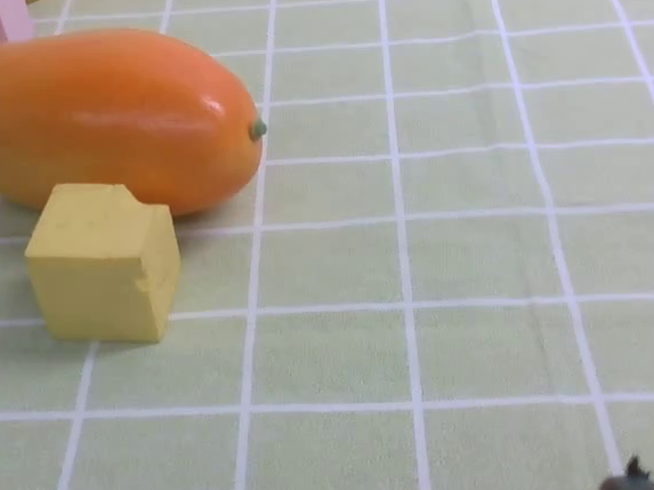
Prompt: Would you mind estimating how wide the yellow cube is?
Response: The yellow cube: about 49 millimeters.

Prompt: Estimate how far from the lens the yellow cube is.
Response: Looks like 296 millimeters.

